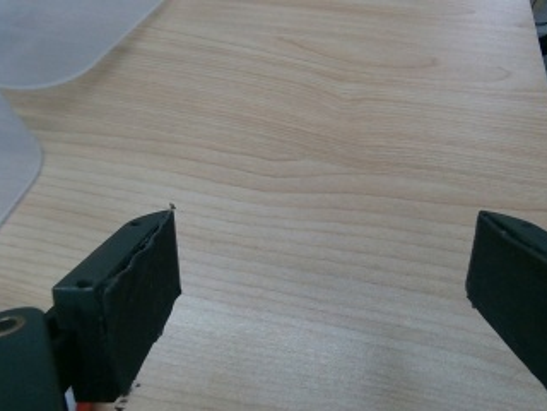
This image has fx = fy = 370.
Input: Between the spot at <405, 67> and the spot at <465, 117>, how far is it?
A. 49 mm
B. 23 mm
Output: A
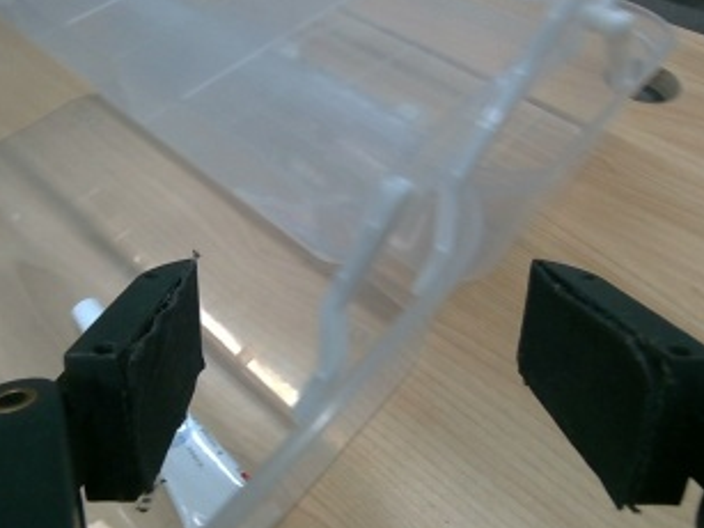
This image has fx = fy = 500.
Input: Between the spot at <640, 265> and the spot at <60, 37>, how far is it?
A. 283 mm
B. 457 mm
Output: B
